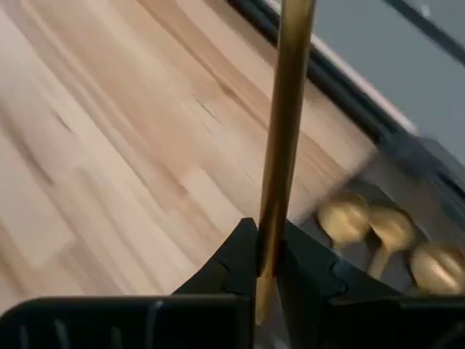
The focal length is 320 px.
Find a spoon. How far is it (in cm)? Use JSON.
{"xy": [439, 263], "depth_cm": 23.4}
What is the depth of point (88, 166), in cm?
27.9
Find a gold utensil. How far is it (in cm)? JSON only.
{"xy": [344, 213], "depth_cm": 24.2}
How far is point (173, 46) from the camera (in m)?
0.311
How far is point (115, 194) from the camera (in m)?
0.272
